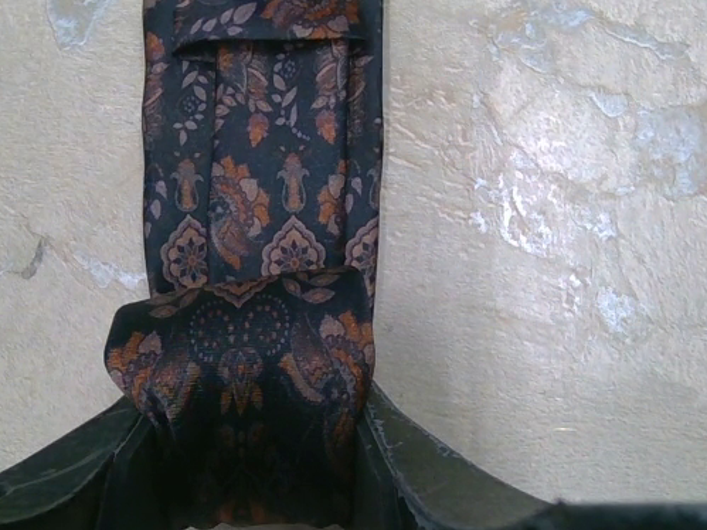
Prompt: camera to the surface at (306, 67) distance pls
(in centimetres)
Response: Estimated at 15.3 centimetres.

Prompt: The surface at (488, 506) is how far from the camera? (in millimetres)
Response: I'd estimate 69 millimetres.

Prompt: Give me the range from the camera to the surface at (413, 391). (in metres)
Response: Roughly 0.155 metres.

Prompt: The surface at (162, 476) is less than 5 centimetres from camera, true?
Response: no

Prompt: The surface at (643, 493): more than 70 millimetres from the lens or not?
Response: yes

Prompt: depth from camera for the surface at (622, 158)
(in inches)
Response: Depth: 6.4 inches.

